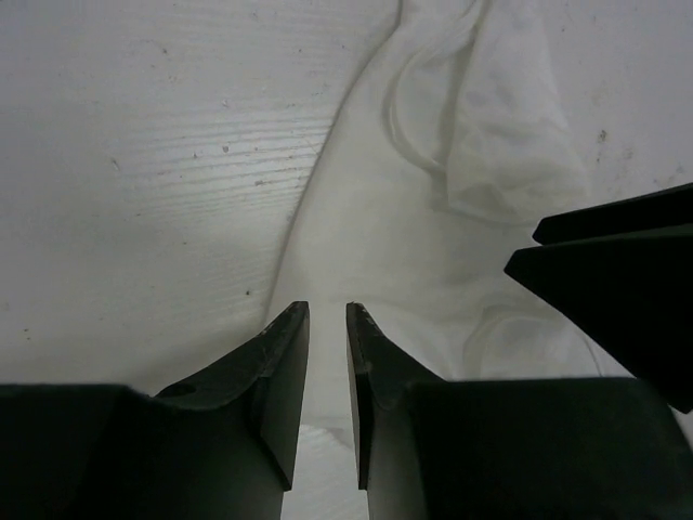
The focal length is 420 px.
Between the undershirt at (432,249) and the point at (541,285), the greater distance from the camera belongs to the undershirt at (432,249).
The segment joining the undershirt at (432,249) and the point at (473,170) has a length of 5.4 cm.
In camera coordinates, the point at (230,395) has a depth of 7.0 cm.
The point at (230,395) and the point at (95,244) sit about 12.3 cm from each other.
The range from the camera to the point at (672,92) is 32.5 cm.
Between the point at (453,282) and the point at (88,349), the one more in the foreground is the point at (88,349).
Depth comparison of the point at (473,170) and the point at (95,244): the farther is the point at (473,170).
